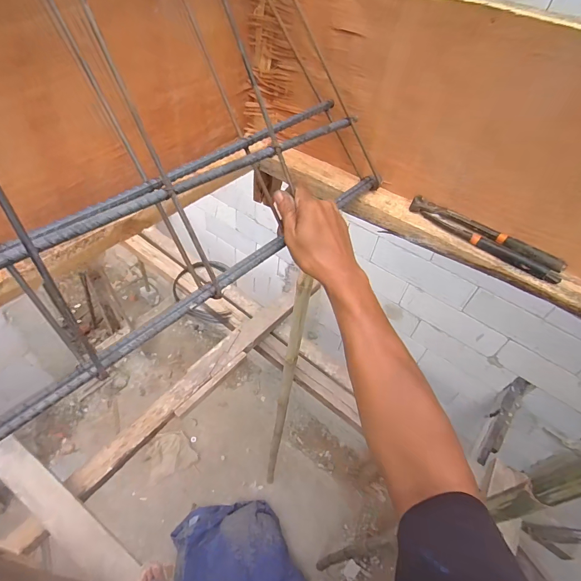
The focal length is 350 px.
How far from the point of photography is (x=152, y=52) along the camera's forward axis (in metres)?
0.441

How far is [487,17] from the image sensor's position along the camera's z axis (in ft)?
1.287

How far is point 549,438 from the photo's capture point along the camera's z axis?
6.558 feet

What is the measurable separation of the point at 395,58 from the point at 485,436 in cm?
187.2

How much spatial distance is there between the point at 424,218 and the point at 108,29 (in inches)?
18.64

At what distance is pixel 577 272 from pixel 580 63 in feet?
0.864

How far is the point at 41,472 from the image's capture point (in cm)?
127.2

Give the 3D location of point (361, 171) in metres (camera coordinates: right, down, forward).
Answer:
(0.119, -0.201, 0.596)

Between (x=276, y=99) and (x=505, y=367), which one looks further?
(x=505, y=367)

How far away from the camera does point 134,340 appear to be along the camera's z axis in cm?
34.6

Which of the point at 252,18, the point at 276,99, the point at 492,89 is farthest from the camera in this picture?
the point at 276,99

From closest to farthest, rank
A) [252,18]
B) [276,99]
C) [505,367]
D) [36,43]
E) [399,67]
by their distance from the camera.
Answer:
[36,43] < [399,67] < [252,18] < [276,99] < [505,367]

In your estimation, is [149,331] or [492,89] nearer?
[149,331]

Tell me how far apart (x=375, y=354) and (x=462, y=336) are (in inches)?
72.98

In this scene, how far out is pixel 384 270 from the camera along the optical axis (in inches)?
82.66

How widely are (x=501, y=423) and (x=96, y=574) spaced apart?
1868 mm

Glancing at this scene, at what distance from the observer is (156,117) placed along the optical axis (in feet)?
1.608

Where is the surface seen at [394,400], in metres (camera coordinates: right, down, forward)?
(0.108, 0.115, 0.364)

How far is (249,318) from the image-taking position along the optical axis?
1976mm

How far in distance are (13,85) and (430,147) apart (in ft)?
1.631

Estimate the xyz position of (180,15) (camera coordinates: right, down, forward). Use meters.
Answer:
(-0.138, -0.345, 0.440)

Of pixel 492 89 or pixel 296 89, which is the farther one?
pixel 296 89

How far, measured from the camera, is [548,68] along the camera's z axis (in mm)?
381
